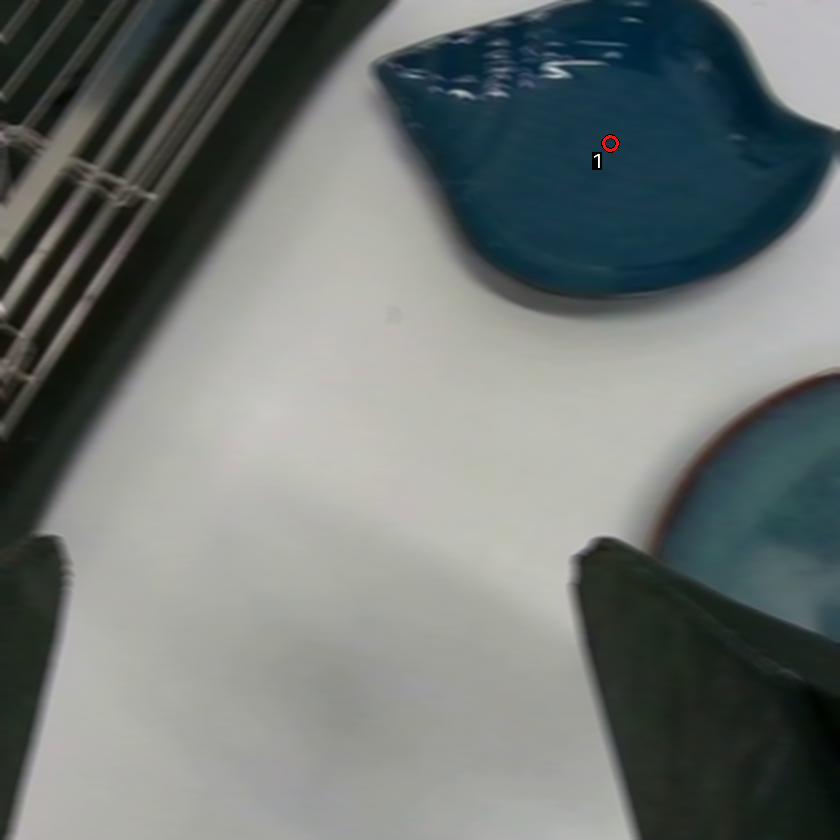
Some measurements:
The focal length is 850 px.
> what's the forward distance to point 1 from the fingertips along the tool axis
Around 10.9 inches.
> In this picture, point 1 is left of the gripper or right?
Right.
